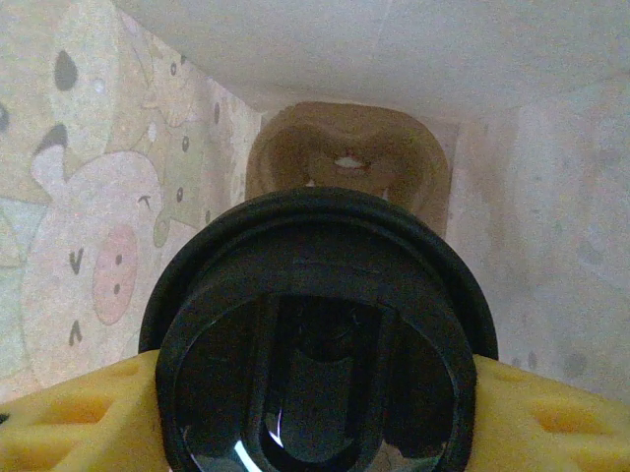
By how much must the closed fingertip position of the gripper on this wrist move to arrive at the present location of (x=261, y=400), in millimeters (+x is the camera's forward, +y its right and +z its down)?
(-20, -11, -2)

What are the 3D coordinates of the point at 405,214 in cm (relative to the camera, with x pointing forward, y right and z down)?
(8.5, 2.0, -0.5)

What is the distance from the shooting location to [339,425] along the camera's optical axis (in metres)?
0.075

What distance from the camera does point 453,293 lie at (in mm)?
91

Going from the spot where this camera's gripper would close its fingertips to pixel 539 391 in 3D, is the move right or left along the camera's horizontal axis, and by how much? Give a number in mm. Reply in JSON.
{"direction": "right", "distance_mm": 41}

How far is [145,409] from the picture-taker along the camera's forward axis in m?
0.075

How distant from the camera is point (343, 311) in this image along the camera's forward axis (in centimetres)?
7.3

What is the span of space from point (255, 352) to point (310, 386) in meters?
0.013

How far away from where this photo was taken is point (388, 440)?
0.076 metres

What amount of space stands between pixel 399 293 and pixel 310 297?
16 mm

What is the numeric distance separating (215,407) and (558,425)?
6.3cm

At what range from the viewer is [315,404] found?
7.4 centimetres

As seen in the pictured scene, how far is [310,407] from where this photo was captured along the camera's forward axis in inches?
2.93

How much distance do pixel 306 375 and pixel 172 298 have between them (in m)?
0.036

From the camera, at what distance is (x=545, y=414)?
0.222 feet

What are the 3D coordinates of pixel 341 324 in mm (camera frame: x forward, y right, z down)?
(73, 5, 17)

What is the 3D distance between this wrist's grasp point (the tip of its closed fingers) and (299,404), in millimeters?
20

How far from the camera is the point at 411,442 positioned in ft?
0.246

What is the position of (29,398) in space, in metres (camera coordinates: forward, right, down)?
(0.069, -0.051, 0.029)

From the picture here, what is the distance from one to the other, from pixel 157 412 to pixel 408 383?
53 mm
